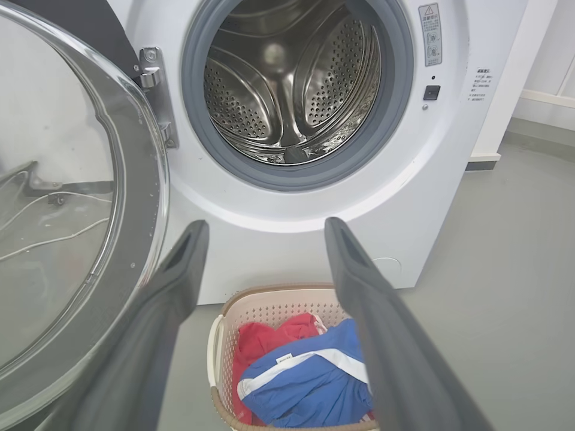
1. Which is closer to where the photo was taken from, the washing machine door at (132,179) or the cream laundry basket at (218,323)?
The washing machine door, by the look of it.
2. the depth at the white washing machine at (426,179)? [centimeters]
Looks like 52.0 cm.
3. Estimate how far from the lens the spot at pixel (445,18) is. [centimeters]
The spot at pixel (445,18) sits about 38.4 cm away.
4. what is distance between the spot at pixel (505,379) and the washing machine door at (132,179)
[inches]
They're about 29.0 in apart.
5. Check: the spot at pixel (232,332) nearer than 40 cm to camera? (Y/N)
N
